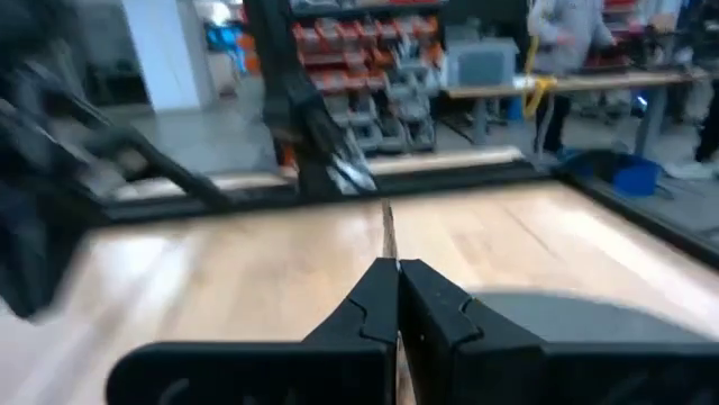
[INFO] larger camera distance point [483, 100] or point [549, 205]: Point [483, 100]
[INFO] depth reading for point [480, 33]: 193.9 cm
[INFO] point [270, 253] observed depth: 41.7 cm
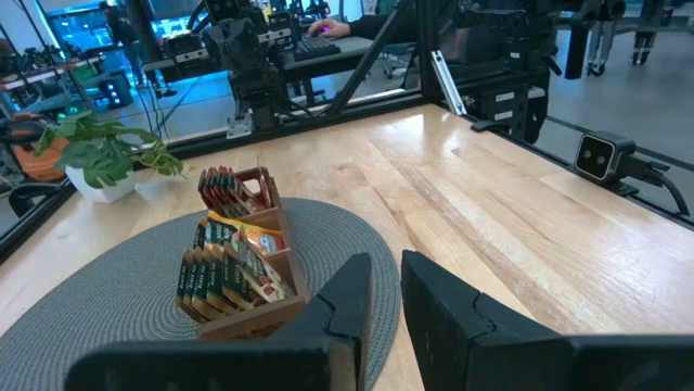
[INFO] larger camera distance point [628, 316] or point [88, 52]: Point [88, 52]
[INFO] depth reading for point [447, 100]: 70.4 cm
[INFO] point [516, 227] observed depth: 35.1 cm
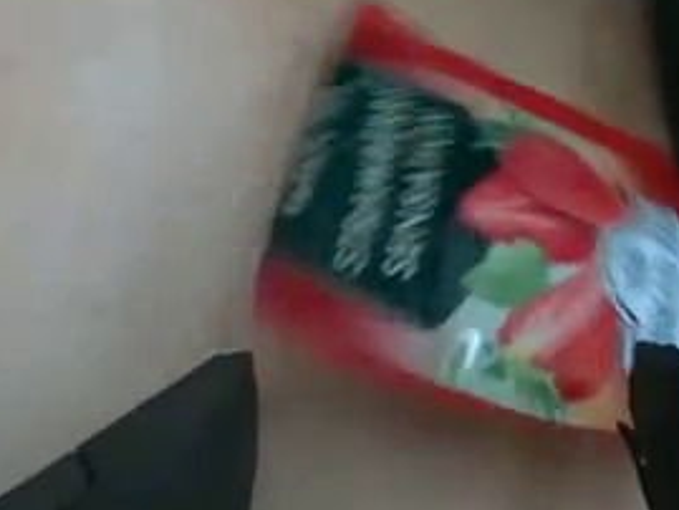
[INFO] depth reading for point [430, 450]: 11.1 cm
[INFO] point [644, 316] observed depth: 11.4 cm
